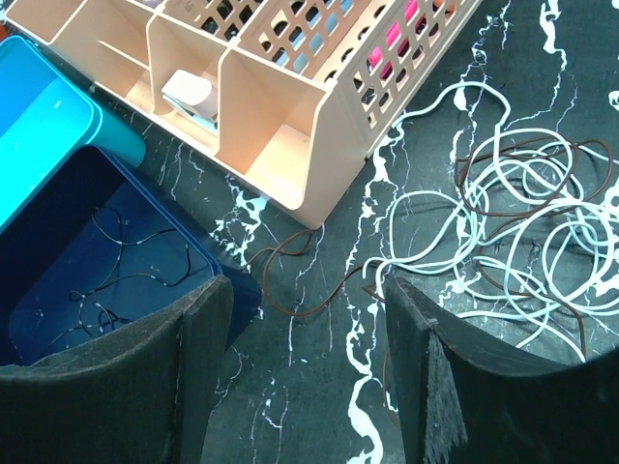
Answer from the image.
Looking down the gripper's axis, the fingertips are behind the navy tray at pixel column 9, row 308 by 10.5 centimetres.
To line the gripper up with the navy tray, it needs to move 26.8 centimetres left.
